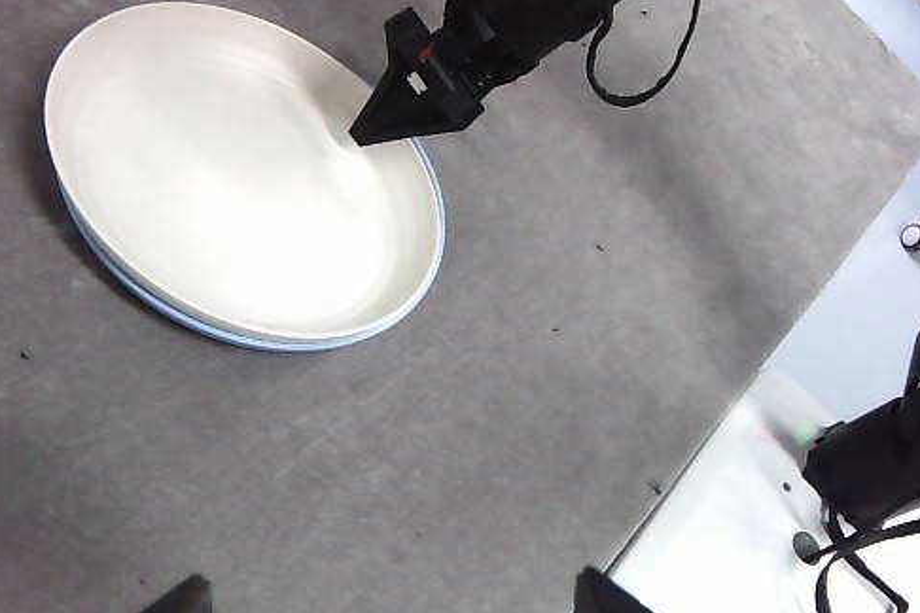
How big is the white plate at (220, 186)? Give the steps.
Real size ≈ 20.9 cm
Edges: (88, 27), (388, 327)
Size in pixels = √((388 − 88)² + (327 − 27)²) = 424 px
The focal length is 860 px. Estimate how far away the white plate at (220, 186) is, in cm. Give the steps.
Distance from the camera = focal length × real size ÷ size in pixels = 860 × 20.9 ÷ 424 = 42.4 cm
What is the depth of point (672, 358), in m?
0.53
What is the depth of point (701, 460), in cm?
50.2
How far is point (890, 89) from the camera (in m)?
0.81
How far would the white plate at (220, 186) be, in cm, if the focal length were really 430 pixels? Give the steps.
Distance from the camera = focal length × real size ÷ size in pixels = 430 × 20.9 ÷ 424 = 21.2 cm
